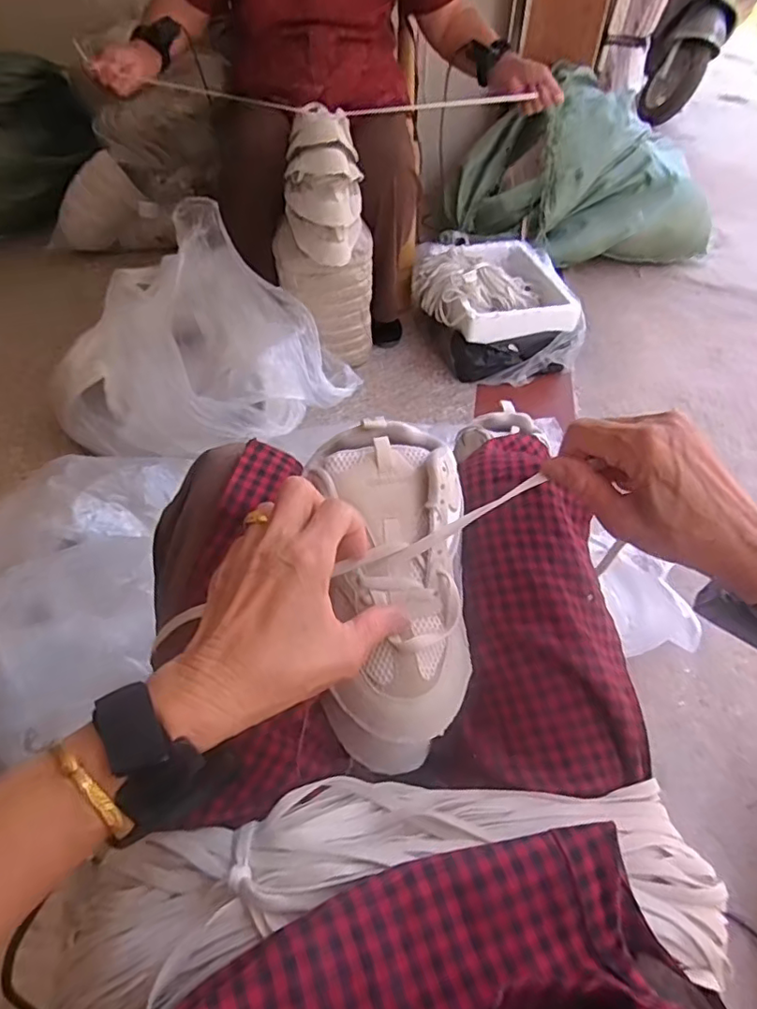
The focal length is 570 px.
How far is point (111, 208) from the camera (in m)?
1.48
